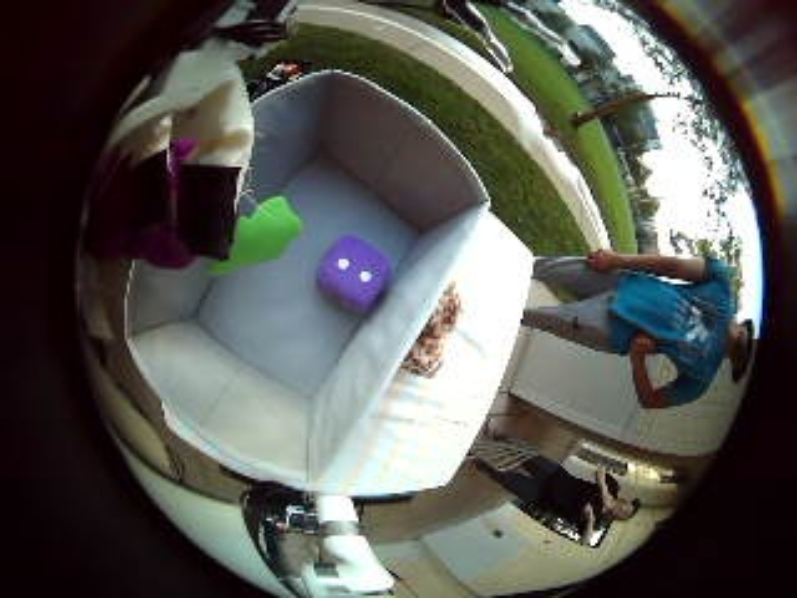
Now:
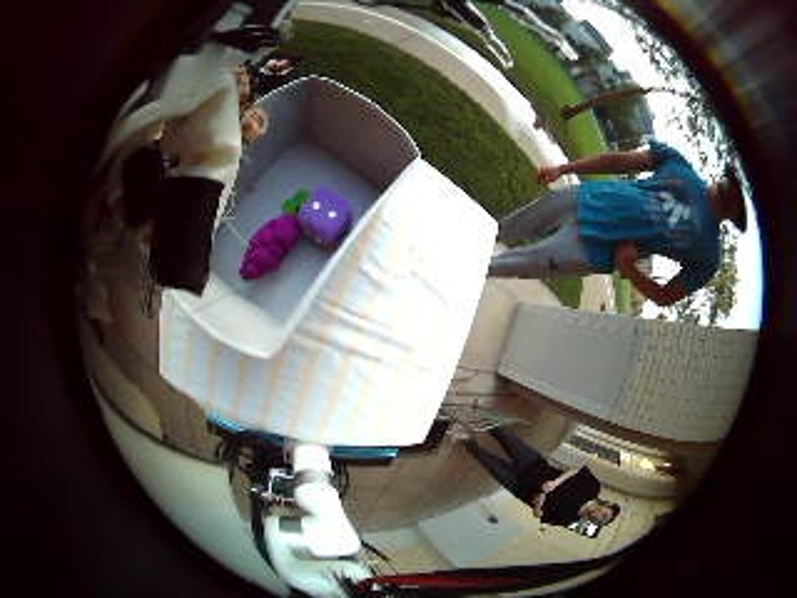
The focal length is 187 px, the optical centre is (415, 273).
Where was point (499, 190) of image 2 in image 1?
[515, 205]
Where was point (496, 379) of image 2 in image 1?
[509, 400]
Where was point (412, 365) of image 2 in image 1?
[445, 420]
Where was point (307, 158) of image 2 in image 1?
[324, 186]
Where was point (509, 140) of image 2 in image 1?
[523, 152]
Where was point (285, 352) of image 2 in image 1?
[312, 424]
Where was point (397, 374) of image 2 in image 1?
[429, 431]
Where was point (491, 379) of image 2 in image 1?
[504, 400]
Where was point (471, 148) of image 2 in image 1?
[488, 161]
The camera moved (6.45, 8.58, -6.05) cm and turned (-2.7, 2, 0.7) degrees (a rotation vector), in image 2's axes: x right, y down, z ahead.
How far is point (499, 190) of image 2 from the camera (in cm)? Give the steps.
Match in image 1: (515, 205)
Lens distortion: too large to triangulate
Depth by eye ≈ 167.2 cm
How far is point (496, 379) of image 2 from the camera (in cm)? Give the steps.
Match in image 1: (509, 400)
Lens distortion: too large to triangulate
Depth by eye ≈ 172.3 cm
